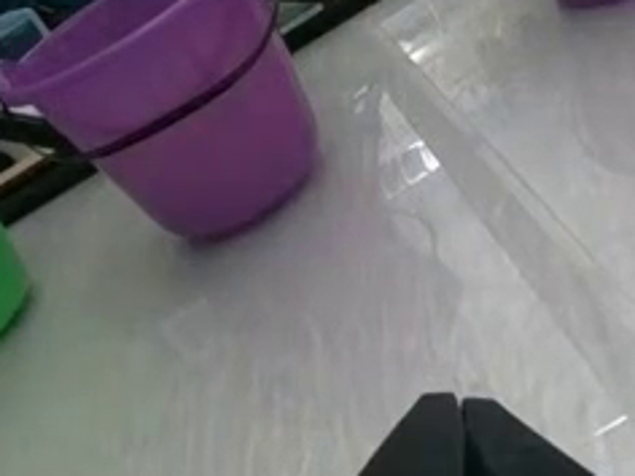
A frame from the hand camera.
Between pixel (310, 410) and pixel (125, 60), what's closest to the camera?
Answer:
pixel (310, 410)
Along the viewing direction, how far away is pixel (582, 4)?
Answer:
around 52.0cm
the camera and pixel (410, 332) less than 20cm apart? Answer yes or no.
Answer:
no
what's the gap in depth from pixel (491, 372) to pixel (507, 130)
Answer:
around 13.7cm
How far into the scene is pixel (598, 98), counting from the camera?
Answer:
around 43.5cm
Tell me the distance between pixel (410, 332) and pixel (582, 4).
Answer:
around 26.7cm
